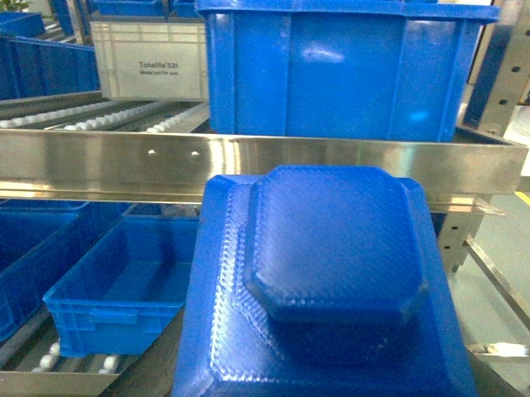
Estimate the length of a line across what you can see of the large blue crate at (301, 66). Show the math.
Real size ≈ 31.9 cm
Edge pixels: (208, 63), (467, 73)
Apparent size = sqrt((467 - 208)^2 + (73 - 63)^2) = 259 px
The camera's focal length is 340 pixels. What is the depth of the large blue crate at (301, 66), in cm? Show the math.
Depth = focal length * real size / apparent size = 340 * 31.9 / 259 = 41.9 cm
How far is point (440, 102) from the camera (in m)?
0.420
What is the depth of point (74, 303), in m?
0.702
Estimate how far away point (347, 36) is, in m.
0.390
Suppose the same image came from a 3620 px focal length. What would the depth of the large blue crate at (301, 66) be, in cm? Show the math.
Depth = focal length * real size / apparent size = 3620 * 31.9 / 259 = 445.9 cm
